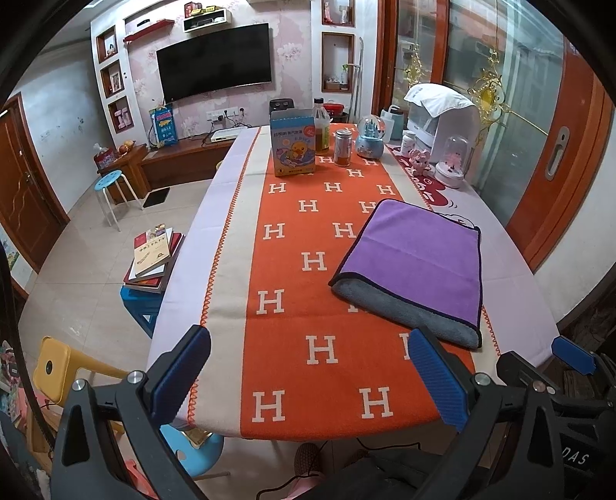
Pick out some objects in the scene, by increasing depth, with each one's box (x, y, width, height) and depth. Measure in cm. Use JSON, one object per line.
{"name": "purple cloth", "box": [336, 199, 146, 130], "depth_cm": 44.6}
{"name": "blue cartoon box", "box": [270, 108, 46, 69], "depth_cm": 55.8}
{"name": "glass jar", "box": [441, 135, 29, 42], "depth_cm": 57.7}
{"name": "pink figurine", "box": [409, 149, 21, 28], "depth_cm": 64.8}
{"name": "book", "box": [124, 232, 58, 54], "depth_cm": 65.6}
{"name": "brown liquid bottle", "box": [313, 98, 17, 57], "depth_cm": 66.0}
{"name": "book", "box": [124, 233, 61, 60], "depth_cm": 66.5}
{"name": "blue snow globe", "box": [355, 115, 31, 45], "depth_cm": 69.9}
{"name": "book", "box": [134, 225, 37, 52], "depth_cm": 70.8}
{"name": "blue plastic stool", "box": [120, 286, 44, 52], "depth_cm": 72.1}

